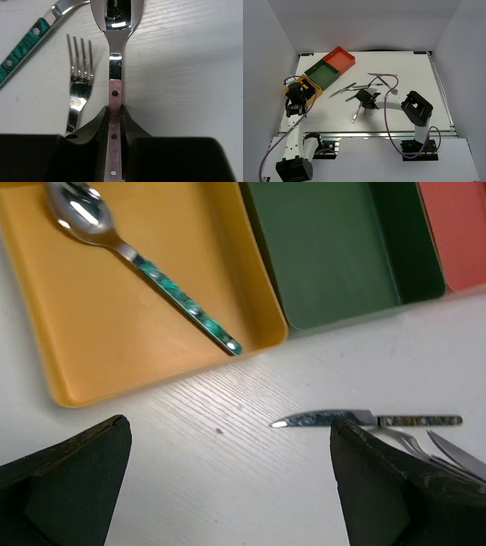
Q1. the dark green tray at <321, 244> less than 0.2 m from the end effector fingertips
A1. no

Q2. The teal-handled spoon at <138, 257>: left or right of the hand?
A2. left

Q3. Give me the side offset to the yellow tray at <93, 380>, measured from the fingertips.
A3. left 0.119 m

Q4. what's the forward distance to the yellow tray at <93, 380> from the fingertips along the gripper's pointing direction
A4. around 0.108 m

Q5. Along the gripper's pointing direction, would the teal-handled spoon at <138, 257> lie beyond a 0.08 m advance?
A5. yes

